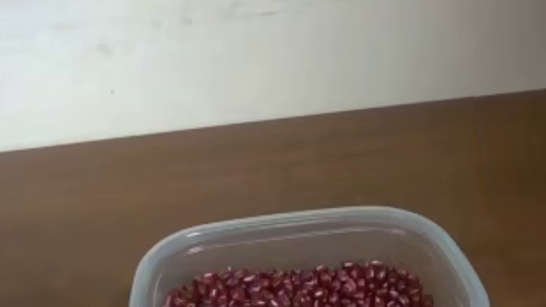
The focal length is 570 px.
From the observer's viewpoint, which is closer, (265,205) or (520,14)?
(265,205)

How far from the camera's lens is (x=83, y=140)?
615 mm

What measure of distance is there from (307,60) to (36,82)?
0.281m

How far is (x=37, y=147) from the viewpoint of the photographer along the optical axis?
0.611 m

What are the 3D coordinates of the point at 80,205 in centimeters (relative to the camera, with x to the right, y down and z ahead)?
(-17.1, 4.6, 49.5)

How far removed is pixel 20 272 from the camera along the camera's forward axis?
1.347 ft

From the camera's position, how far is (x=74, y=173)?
549 millimetres

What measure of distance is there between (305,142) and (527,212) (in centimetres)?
22.0

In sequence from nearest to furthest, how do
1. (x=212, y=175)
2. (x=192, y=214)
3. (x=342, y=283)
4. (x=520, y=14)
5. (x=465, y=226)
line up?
(x=342, y=283)
(x=465, y=226)
(x=192, y=214)
(x=212, y=175)
(x=520, y=14)

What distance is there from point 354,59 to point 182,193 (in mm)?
239

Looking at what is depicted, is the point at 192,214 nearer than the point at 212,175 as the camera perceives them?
Yes

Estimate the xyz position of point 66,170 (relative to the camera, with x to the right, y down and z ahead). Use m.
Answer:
(-0.206, 0.017, 0.559)

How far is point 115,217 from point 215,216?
0.284 feet

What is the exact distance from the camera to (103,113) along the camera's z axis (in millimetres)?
605

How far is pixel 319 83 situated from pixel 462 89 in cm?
15.9

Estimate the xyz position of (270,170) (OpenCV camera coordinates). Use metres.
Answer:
(-0.003, 0.016, 0.528)

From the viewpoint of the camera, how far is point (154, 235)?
44.3 cm

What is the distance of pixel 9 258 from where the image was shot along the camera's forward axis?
0.428 meters

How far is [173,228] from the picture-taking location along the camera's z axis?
450 millimetres

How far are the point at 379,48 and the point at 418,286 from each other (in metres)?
0.359

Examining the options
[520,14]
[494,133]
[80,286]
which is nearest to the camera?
[80,286]

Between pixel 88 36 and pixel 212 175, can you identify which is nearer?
pixel 212 175

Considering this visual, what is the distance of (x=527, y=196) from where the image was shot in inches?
18.07
